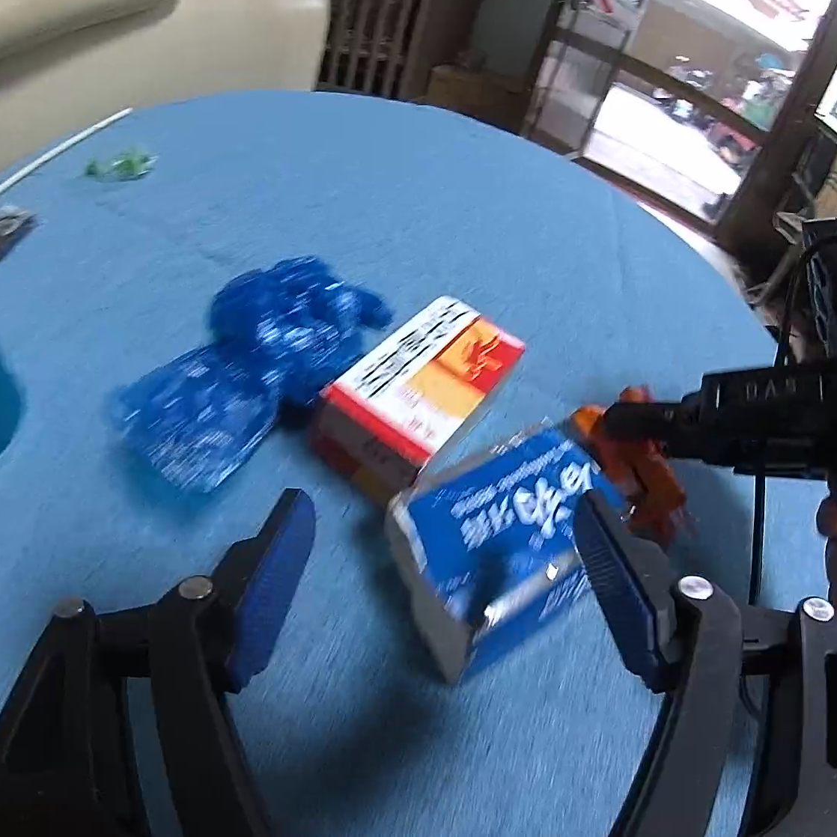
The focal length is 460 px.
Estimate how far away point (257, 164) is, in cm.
36.5
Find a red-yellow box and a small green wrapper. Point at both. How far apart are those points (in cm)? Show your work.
Red-yellow box: at (424, 381), depth ~ 18.4 cm
Small green wrapper: at (120, 165), depth ~ 32.3 cm
Gap across the image ~ 35.7 cm
Depth gap = 32.3 - 18.4 = 13.9 cm
Distance = sqrt(gap across the image**2 + depth gap**2) = sqrt(35.7**2 + 13.9**2) = 38.3 cm
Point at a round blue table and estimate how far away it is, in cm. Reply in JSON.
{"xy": [367, 201], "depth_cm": 35.6}
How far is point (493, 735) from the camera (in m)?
0.137
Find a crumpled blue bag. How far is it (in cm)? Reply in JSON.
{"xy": [263, 358], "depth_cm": 17.1}
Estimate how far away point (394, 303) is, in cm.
28.0
